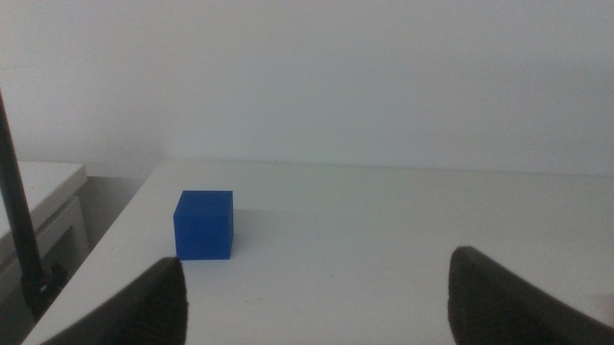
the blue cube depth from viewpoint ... 0.418 m
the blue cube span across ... 0.054 m
